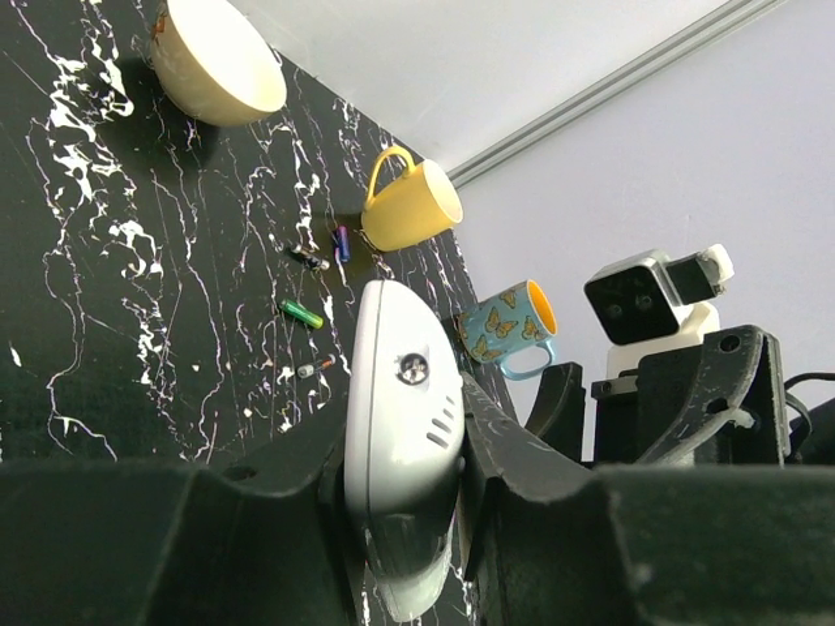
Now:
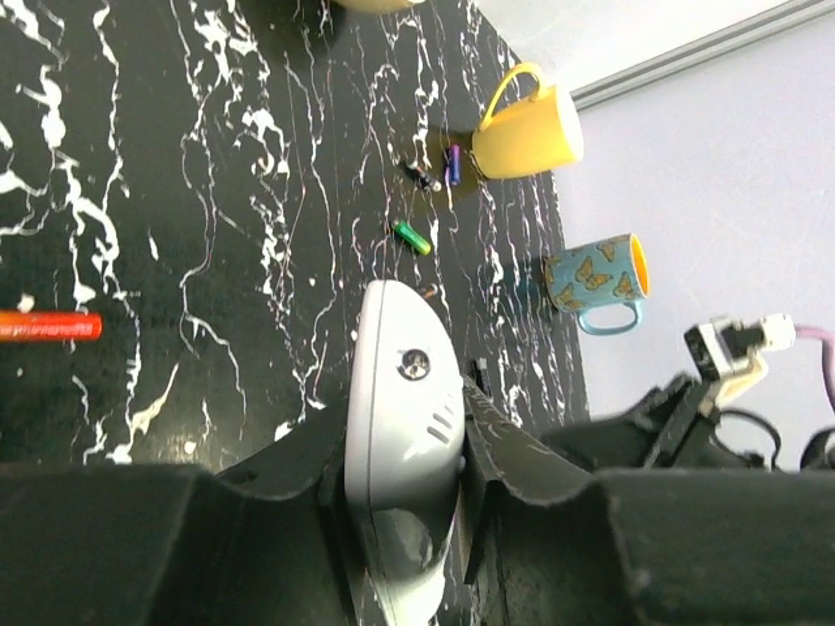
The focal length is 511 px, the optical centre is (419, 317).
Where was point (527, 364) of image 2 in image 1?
hidden
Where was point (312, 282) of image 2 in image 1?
[196, 368]
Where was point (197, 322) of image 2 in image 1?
[68, 420]
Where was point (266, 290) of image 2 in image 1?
[145, 381]
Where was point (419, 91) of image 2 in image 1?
[299, 185]
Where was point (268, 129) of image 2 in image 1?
[137, 237]
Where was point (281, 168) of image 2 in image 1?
[154, 269]
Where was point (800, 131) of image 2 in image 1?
[656, 169]
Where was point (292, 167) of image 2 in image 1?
[166, 267]
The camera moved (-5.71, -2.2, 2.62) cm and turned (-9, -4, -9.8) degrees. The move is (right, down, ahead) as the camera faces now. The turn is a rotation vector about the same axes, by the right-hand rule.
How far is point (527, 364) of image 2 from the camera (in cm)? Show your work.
Match in image 1: hidden, so can't triangulate
Estimated depth: about 58.8 cm
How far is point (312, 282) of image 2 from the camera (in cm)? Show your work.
Match in image 1: (196, 368)
Lens distortion: small
Without the rotation = (196, 368) rotated by (9, 4, 9.8) degrees = (238, 253)
Disparity in x = 238 - 312 = -74 px
Pixels from centre = 238 - 419 = -181 px
Depth = (focal length * move right - pixels from centre * move ahead) / disparity = (511 * (-5.71) - (-181) * 2.62) / (-74) = (-2917.81 - (-474.22)) / (-74) = -2443.59 / (-74) = 33.0 cm
